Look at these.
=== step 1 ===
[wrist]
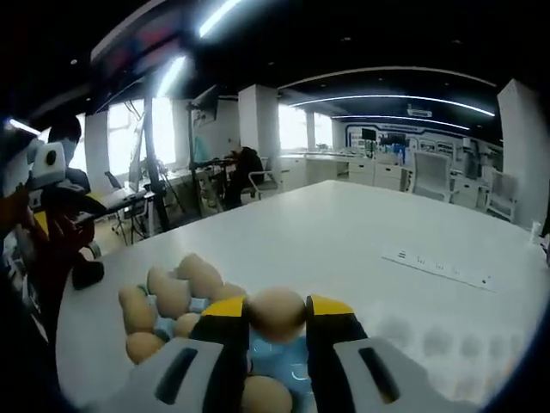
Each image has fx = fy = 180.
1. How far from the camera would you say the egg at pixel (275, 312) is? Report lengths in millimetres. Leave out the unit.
94
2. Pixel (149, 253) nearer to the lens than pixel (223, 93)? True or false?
true
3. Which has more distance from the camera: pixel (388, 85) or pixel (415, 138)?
pixel (415, 138)
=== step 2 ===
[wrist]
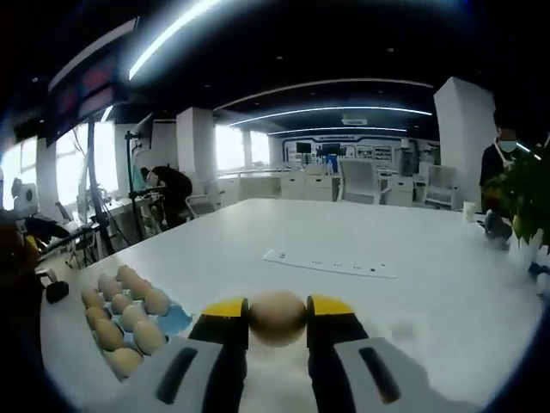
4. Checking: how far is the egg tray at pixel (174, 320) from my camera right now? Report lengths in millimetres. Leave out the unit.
186
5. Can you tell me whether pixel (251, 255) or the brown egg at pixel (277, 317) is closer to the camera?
brown egg at pixel (277, 317)
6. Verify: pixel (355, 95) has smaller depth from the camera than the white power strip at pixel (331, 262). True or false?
false
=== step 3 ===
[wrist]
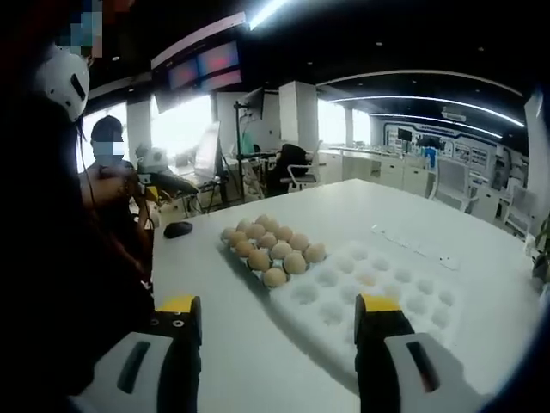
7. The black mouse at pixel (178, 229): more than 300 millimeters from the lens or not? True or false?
true
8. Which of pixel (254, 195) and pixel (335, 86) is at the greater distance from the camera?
pixel (335, 86)
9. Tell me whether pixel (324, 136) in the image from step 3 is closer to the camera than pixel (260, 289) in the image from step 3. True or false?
false
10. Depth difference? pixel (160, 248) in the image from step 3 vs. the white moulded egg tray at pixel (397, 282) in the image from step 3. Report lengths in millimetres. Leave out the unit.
180
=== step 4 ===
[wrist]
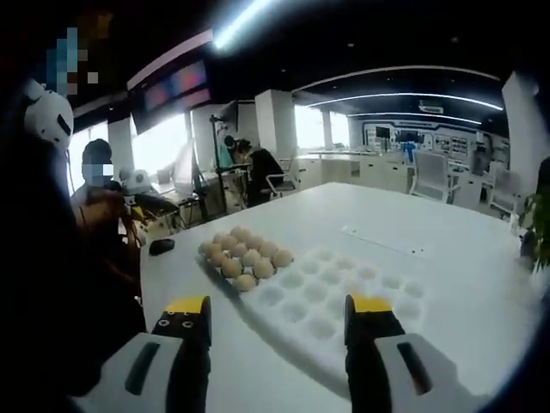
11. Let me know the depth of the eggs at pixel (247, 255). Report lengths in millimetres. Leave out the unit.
381
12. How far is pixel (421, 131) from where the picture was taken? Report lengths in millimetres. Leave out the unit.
4543
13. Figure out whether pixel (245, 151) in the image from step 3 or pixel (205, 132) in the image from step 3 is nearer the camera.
pixel (205, 132) in the image from step 3
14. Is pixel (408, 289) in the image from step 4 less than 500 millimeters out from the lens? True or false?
true
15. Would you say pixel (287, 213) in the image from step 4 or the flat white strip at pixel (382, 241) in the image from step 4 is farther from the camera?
pixel (287, 213) in the image from step 4
